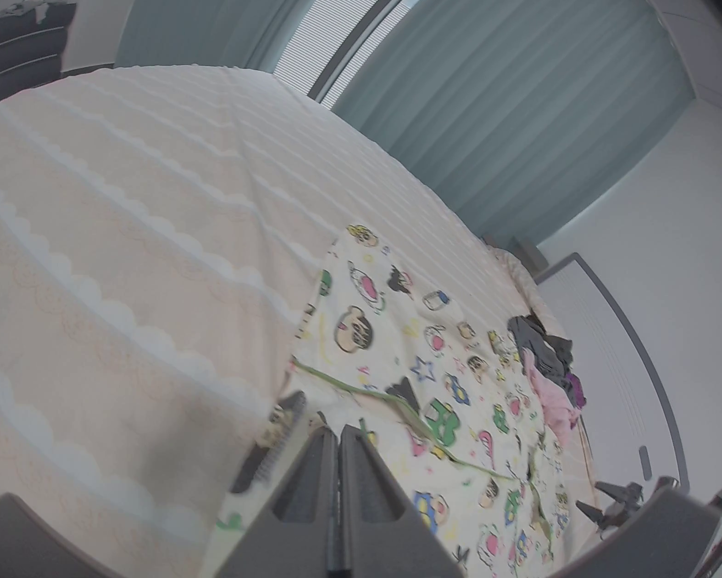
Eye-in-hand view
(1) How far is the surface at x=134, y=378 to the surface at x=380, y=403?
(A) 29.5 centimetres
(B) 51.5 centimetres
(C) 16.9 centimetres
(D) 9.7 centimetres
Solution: (C) 16.9 centimetres
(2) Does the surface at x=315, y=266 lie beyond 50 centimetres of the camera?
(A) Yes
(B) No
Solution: (B) No
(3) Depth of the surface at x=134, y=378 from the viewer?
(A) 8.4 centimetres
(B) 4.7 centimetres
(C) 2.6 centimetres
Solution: (A) 8.4 centimetres
